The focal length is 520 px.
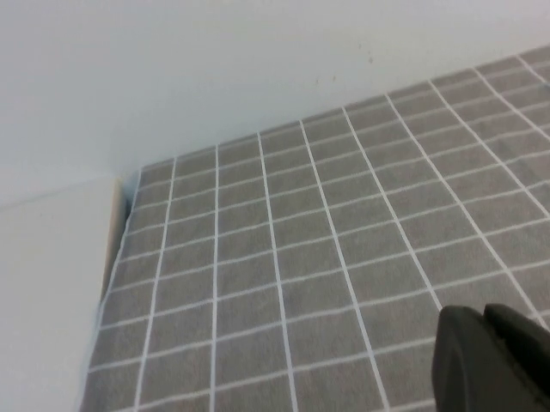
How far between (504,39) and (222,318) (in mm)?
476

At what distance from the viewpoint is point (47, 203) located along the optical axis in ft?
1.99

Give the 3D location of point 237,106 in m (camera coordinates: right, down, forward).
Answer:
(-0.040, -0.124, 0.604)

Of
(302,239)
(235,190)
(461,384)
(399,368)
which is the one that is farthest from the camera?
(235,190)

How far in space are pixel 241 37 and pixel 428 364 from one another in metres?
0.40

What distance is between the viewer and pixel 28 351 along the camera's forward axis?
0.41 m

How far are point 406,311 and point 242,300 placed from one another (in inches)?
4.73

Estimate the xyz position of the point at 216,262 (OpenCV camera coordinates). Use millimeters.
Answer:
(-47, 42, 438)

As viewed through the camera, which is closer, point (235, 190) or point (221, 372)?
point (221, 372)

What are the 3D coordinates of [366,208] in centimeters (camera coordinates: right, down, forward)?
(8.2, -0.4, 44.7)

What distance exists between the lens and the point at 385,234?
0.41 metres

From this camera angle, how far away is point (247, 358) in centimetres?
34.5

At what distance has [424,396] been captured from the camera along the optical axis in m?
0.29

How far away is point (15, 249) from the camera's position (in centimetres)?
53.8

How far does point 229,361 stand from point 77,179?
37.1cm

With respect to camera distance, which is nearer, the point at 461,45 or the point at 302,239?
the point at 302,239

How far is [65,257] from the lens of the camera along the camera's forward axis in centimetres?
50.1

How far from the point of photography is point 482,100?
21.59 inches

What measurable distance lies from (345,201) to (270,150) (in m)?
0.15

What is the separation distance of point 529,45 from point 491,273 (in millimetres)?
394

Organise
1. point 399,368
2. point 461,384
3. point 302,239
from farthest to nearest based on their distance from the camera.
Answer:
point 302,239 > point 399,368 > point 461,384

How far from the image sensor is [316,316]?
0.36m

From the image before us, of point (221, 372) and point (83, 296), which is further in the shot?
point (83, 296)
